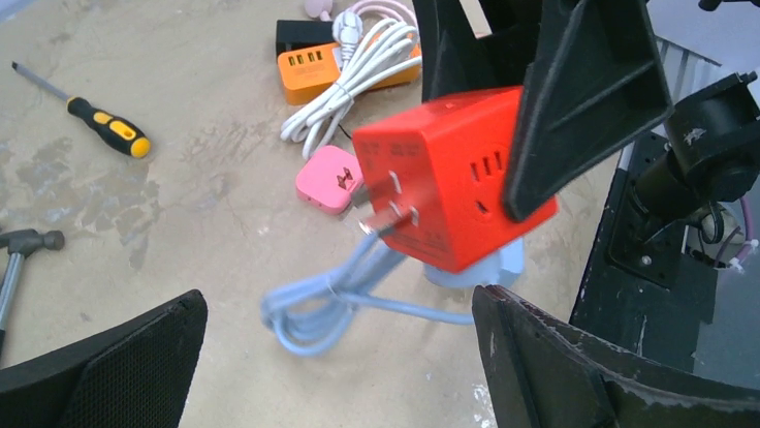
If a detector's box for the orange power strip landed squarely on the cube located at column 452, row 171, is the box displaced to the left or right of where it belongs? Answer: Right
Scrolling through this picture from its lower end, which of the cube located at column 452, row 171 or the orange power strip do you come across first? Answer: The cube
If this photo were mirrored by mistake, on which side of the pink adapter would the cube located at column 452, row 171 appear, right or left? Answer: Left
